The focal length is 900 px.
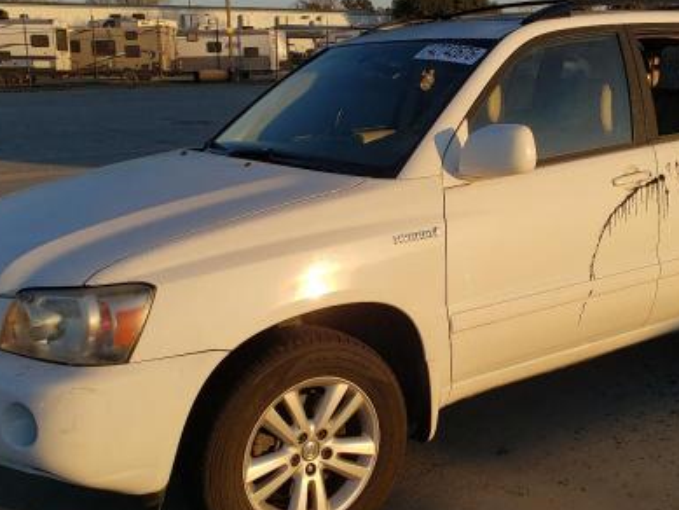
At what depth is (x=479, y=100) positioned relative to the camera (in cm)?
337

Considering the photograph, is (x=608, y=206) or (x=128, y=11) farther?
(x=128, y=11)

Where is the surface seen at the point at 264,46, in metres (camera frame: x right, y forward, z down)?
(-4.08, 49.90, -11.42)

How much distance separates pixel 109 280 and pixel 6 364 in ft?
1.31

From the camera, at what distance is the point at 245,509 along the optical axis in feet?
9.38

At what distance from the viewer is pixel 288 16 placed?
7247 cm

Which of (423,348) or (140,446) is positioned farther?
(423,348)

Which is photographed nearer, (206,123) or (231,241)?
(231,241)

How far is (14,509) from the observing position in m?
3.42

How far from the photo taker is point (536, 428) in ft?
13.1

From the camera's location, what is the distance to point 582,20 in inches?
147

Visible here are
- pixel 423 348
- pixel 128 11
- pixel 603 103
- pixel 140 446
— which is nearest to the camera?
pixel 140 446

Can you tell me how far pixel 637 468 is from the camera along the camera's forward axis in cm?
357

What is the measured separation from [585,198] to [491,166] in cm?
59

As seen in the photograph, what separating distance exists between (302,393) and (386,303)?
1.35 feet

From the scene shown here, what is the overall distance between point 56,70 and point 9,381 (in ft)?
143

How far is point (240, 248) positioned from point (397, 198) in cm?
61

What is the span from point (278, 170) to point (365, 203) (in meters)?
0.53

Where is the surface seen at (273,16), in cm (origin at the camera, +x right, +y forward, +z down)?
(-521, 7230, -1890)

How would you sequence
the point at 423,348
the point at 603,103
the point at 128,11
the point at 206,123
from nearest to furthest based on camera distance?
the point at 423,348 → the point at 603,103 → the point at 206,123 → the point at 128,11

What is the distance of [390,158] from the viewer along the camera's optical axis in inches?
129

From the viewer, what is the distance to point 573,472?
11.7 ft

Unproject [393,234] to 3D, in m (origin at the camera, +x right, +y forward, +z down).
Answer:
(0.18, 3.03, -0.07)
